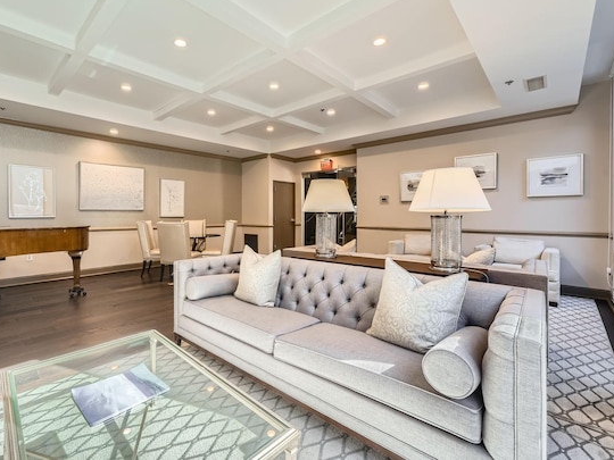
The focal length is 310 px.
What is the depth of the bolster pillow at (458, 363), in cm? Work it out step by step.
Edges: (461, 328), (461, 399)
Physical span ~ 26.3 cm
Span in pixels = 399 - 328 = 71 px
Distance from the camera = focal length * physical span / span in pixels = 310 * 26.3 / 71 = 114.8 cm
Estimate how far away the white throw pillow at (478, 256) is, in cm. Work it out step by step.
Edges: (462, 259), (493, 259)
Physical span ~ 26.8 cm
Span in pixels = 493 - 462 = 31 px
Distance from the camera = focal length * physical span / span in pixels = 310 * 26.8 / 31 = 268.0 cm
